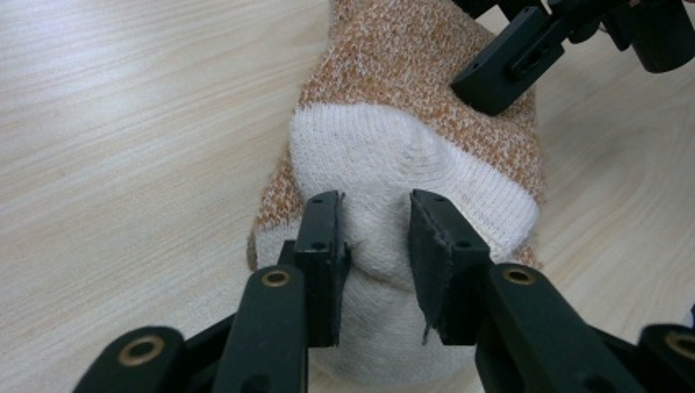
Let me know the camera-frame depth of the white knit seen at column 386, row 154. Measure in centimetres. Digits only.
11.4
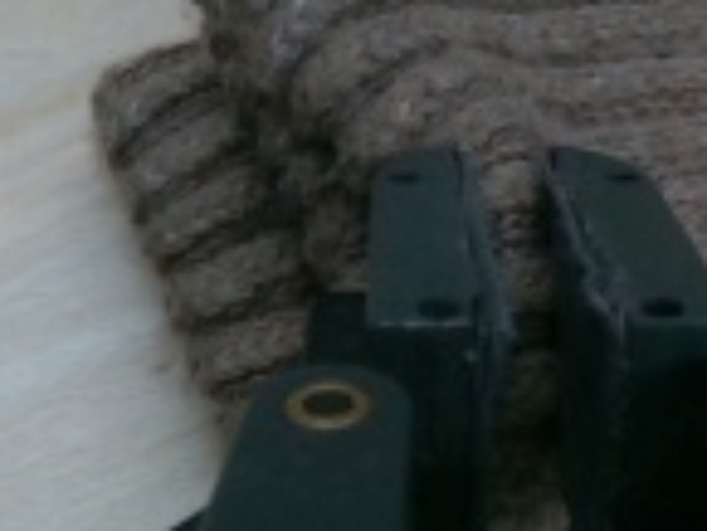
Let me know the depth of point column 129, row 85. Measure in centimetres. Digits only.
13.4
